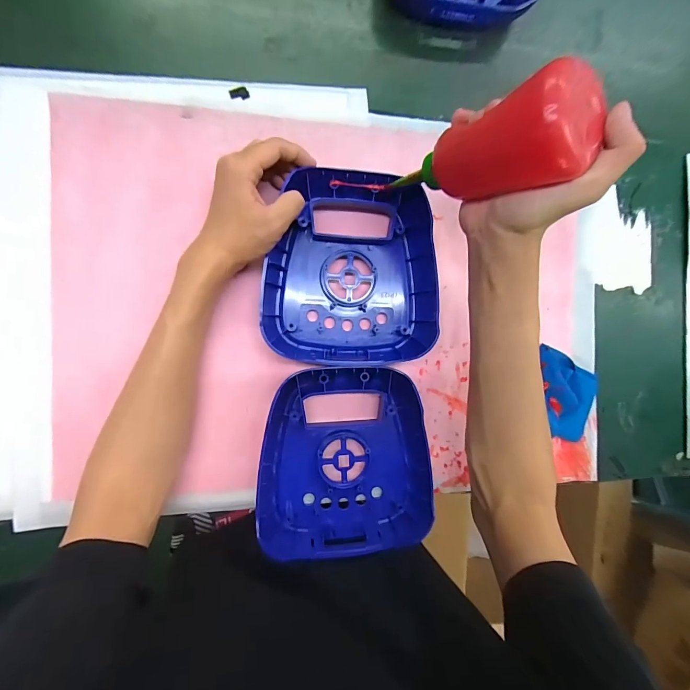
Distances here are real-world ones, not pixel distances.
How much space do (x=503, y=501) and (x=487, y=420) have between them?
71 millimetres

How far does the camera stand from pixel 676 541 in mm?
1144

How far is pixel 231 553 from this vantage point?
1.062 feet

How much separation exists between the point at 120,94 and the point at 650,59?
23.87 inches

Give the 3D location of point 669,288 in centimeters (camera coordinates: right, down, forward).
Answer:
(38.8, -6.8, 43.2)

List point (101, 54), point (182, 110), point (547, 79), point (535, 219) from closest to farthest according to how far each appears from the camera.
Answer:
1. point (547, 79)
2. point (535, 219)
3. point (182, 110)
4. point (101, 54)

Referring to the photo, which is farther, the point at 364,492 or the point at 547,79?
the point at 364,492

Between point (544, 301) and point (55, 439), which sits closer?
point (55, 439)

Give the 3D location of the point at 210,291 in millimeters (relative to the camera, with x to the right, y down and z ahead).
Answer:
(-113, -45, 305)

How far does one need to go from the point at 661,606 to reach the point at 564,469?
0.757m

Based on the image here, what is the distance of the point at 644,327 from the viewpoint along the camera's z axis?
0.429 meters

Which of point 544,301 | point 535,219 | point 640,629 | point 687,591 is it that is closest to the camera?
point 535,219

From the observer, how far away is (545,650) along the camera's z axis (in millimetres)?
221

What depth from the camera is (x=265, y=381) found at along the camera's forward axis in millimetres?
361

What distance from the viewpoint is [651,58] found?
1.461 feet

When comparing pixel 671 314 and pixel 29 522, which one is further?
pixel 671 314

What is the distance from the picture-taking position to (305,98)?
0.366 meters

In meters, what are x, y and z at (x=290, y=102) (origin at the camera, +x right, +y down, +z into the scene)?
(-0.055, -0.245, 0.365)

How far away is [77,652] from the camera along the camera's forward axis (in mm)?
215

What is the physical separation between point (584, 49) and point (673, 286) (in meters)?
0.296

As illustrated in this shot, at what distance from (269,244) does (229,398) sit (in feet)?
0.505

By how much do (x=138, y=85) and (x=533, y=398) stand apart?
0.451 meters

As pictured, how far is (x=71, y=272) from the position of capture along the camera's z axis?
33.1 centimetres
